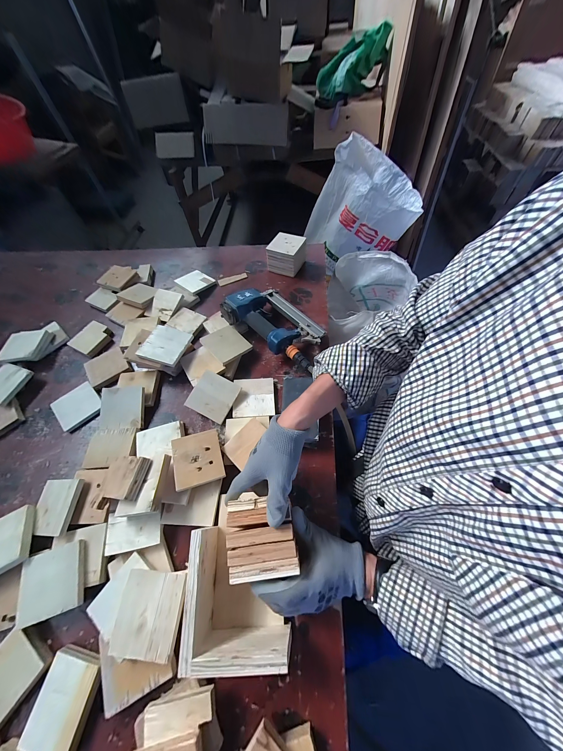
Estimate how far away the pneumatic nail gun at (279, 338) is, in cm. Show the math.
Opposite edges: (220, 304), (313, 368)
Physical span ≈ 27.8 cm
Span in the image = √((313 − 220)² + (368 − 304)²) = 113 px
Focal length ≈ 240 px
Distance = focal length × physical span ÷ span in the image = 240 × 27.8 ÷ 113 = 59.0 cm
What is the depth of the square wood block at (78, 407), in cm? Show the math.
Opposite edges: (57, 421), (98, 395)
Physical span ≈ 11.0 cm
Span in the image = √((98 − 57)² + (421 − 395)²) = 49 px
Distance = focal length × physical span ÷ span in the image = 240 × 11.0 ÷ 49 = 53.9 cm
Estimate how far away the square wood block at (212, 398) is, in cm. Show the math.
Opposite edges: (223, 377), (202, 415)
Physical span ≈ 9.4 cm
Span in the image = √((223 − 202)² + (415 − 377)²) = 43 px
Distance = focal length × physical span ÷ span in the image = 240 × 9.4 ÷ 43 = 52.5 cm
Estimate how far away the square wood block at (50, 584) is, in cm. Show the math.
Opposite edges: (82, 541), (17, 628)
Physical span ≈ 17.2 cm
Span in the image = √((82 − 17)² + (628 − 541)²) = 109 px
Distance = focal length × physical span ÷ span in the image = 240 × 17.2 ÷ 109 = 37.9 cm
